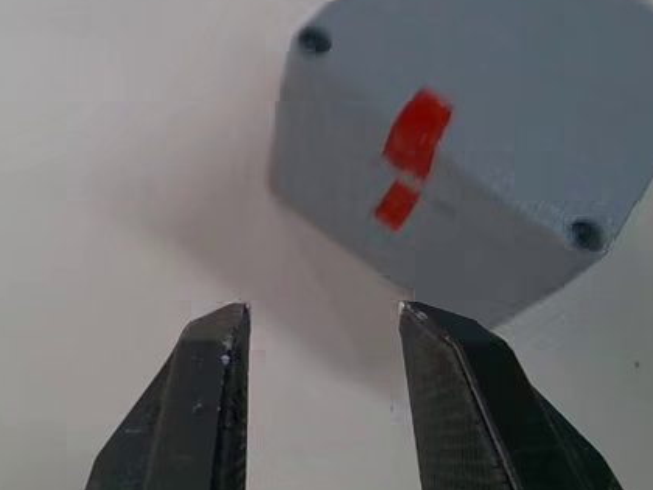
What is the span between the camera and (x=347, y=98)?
131 mm

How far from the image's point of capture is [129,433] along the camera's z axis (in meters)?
0.066

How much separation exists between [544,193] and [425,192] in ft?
0.081

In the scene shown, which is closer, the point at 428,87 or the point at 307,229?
the point at 428,87

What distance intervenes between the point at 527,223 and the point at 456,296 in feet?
0.124

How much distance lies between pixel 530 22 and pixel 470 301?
0.067 m

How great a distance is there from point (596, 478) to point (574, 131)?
3.57 inches

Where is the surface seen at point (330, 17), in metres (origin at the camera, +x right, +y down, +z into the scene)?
(0.001, -0.050, 0.137)

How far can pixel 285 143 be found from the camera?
15.6 cm

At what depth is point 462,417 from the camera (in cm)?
7.1

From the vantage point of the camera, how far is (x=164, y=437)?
0.204 feet

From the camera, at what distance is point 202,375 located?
0.070 metres

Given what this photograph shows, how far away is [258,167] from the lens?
18.4cm

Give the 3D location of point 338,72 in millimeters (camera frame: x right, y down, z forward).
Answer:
(2, -36, 132)

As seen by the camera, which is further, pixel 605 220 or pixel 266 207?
pixel 266 207

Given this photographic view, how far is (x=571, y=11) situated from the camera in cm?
15.2

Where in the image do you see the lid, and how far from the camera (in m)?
(509, 33), 0.145 m
